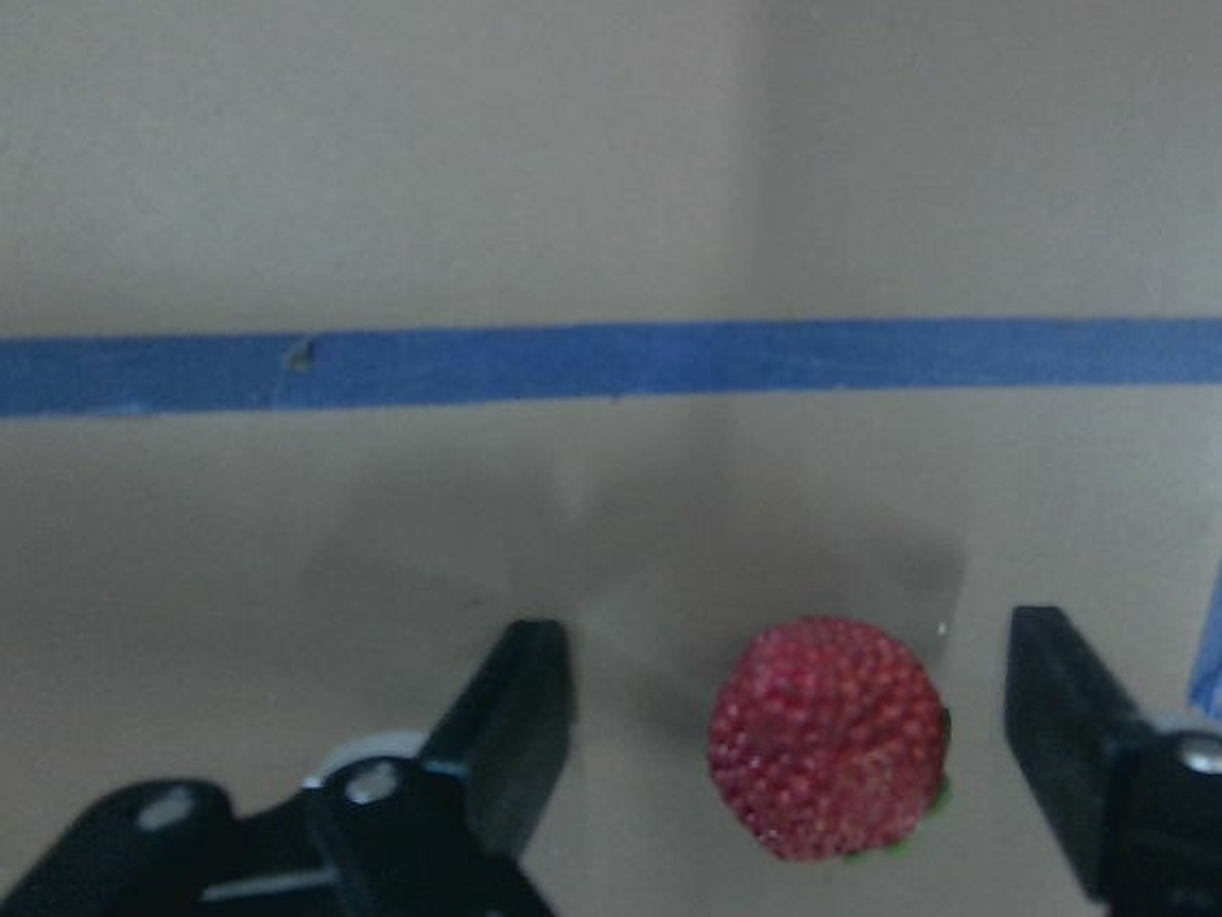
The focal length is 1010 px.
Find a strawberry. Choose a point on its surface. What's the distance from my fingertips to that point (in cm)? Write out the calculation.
Where the fingertips would meet: at (783, 656), depth: about 15.9 cm
Strawberry: at (830, 718), depth: about 12.1 cm
Forward = object depth - fingertip depth = 12.1 - 15.9 = -3.8 cm
Right of the fingertips: about 0.3 cm
Down from the fingertips: about -0.2 cm
Distance = sqrt(forward^2 + right^2 + down^2) = sqrt((-3.8)^2 + 0.3^2 + (-0.2)^2) = 3.8 cm
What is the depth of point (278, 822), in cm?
10.3
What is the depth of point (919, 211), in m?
0.129
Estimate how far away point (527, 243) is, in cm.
12.2
